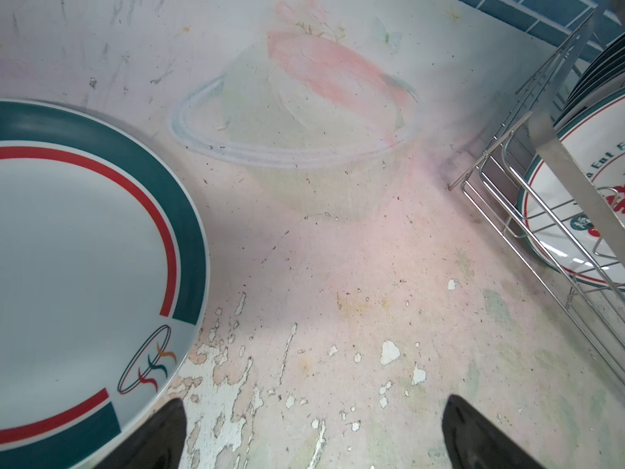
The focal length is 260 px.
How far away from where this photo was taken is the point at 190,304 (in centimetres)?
17.0

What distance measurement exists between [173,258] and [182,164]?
2.88 inches

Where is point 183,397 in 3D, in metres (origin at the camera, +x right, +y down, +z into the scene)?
(-0.087, 0.102, 0.169)

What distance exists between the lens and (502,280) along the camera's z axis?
296mm

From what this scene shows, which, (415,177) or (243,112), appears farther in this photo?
(415,177)

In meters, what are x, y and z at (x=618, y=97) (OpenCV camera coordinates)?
(0.226, -0.094, 0.204)

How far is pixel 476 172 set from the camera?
1.080 ft

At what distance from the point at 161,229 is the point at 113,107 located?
99mm

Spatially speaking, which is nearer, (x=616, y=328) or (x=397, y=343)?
(x=397, y=343)

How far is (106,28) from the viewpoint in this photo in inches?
8.74

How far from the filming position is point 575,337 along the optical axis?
12.31 inches

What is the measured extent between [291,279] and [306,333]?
42mm

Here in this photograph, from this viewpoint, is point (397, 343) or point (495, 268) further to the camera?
point (495, 268)

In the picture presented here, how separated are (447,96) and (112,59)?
0.355 m

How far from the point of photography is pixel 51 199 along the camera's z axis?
17.6 centimetres

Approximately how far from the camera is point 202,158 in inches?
8.59

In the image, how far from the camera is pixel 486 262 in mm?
295

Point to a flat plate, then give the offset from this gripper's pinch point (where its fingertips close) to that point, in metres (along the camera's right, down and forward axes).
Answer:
(50, 264), offset (-0.165, -0.041, 0.076)
